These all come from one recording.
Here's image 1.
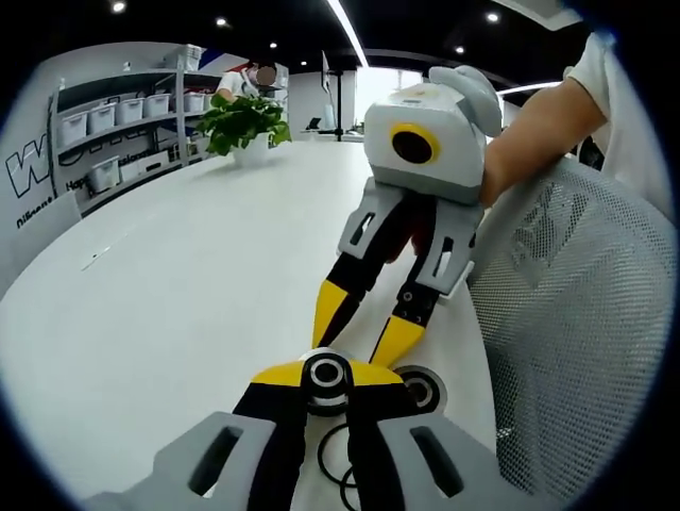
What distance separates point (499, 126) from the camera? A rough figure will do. 9cm.
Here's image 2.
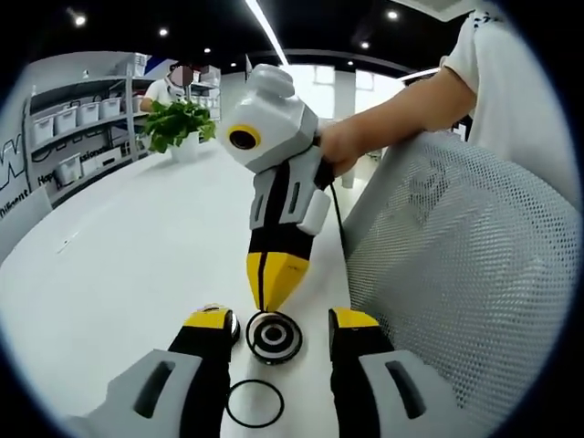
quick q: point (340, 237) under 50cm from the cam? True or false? True.
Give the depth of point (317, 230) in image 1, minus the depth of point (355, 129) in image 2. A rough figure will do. 12cm.
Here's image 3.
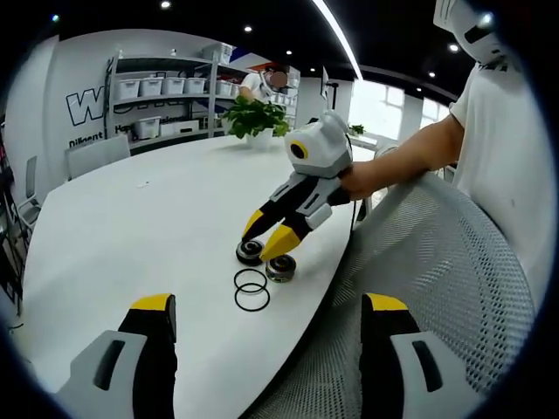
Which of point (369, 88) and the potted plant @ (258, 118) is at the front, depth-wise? The potted plant @ (258, 118).
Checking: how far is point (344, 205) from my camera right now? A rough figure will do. 46cm.
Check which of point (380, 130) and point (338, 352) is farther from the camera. Point (380, 130).
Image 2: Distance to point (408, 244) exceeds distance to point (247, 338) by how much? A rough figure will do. 4cm.
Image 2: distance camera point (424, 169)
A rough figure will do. 18cm.
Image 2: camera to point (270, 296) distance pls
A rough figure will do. 13cm.
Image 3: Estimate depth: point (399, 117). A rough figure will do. 374cm.
